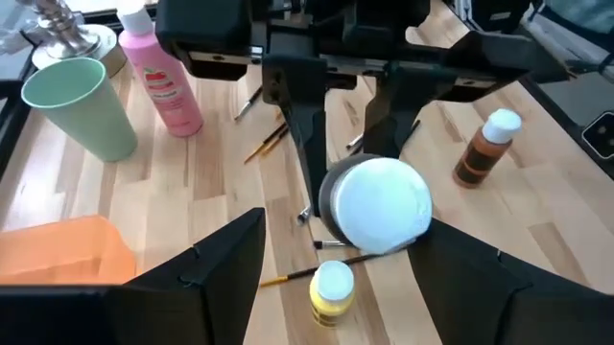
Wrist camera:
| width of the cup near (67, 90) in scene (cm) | 7.8 |
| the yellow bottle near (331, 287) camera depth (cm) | 20.7 |
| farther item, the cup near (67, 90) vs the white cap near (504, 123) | cup |
